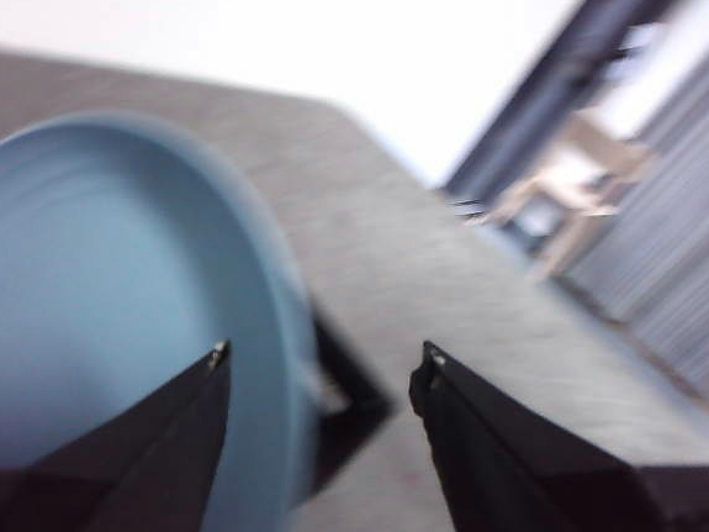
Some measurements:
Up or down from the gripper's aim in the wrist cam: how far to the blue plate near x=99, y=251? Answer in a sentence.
The vertical component of the blue plate near x=99, y=251's offset from the gripper axis, in the wrist image, is 0.3 cm up.
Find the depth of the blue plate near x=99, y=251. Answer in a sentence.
The estimated depth of the blue plate near x=99, y=251 from the camera is 19.4 cm.
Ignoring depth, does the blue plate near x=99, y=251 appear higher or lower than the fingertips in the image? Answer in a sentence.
The blue plate near x=99, y=251 is higher in the image.
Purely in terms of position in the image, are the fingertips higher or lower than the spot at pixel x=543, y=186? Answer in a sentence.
The fingertips are lower in the image.
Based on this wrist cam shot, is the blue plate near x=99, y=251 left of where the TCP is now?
Yes.
